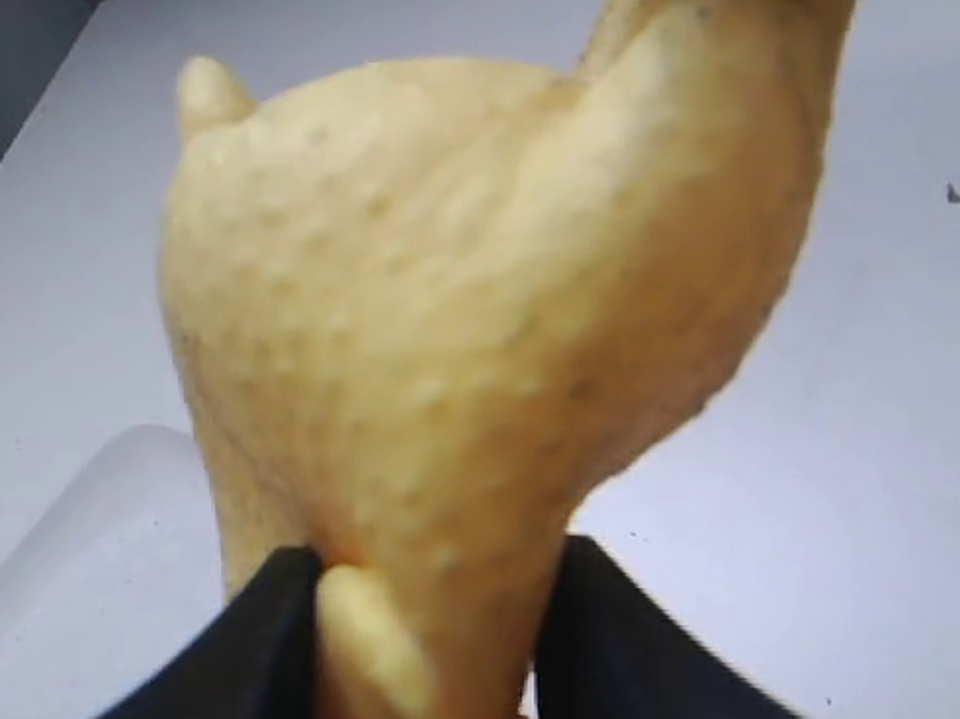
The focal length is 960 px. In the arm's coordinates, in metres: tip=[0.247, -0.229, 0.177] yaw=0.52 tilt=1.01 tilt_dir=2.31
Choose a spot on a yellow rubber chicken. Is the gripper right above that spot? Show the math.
Yellow rubber chicken: at (468, 360)
Spot straight below the gripper: (437, 650)
Offset right in the image ≈ 0.019 m
Offset up in the image ≈ 0.007 m
Image right, in the arm's axes = (cos(yaw), sin(yaw)) = (cos(0.52), sin(0.52)) = (0.868, 0.497)
Image up, in the arm's axes = (-sin(yaw), cos(yaw)) = (-0.497, 0.868)
Move = offset right * image right + offset up * image up = 0.019 * (0.868, 0.497) + 0.007 * (-0.497, 0.868) = (0.013, 0.016) m
Goal = tip + move = (0.247, -0.229) + (0.013, 0.016) = (0.260, -0.213) m
Distance to move = sqrt(0.013^2 + 0.016^2) = 0.021 m
Lined up (within 0.02 m)? 0.021 >= 0.02, so no
